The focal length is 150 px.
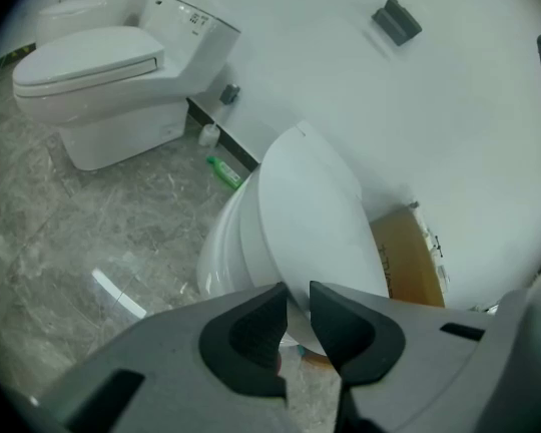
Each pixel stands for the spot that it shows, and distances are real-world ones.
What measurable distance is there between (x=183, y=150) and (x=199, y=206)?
1.111 ft

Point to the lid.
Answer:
[310,207]

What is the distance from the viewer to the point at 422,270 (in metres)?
0.41

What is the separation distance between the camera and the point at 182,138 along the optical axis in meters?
0.76

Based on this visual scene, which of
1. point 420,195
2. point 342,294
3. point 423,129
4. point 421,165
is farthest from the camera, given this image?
point 420,195

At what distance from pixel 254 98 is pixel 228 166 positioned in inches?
15.17

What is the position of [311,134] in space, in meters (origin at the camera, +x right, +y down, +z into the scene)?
(0.142, -0.300, 0.495)

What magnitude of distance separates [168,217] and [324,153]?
65.6cm

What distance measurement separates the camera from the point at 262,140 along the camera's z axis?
79.1 centimetres

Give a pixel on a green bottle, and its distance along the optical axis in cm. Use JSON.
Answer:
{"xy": [223, 169], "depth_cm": 79.4}

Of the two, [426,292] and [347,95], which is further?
[347,95]

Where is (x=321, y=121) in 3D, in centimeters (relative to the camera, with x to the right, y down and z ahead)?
(22.5, -44.7, 60.7)

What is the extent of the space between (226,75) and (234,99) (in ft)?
0.45

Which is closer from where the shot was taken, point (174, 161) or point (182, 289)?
point (182, 289)

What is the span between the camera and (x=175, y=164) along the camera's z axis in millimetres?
679

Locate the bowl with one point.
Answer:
(219, 248)

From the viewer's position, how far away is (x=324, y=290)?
0.295 feet

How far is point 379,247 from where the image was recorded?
2.198 ft

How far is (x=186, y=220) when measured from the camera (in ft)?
2.03

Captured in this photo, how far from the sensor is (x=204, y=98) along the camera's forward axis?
735 mm
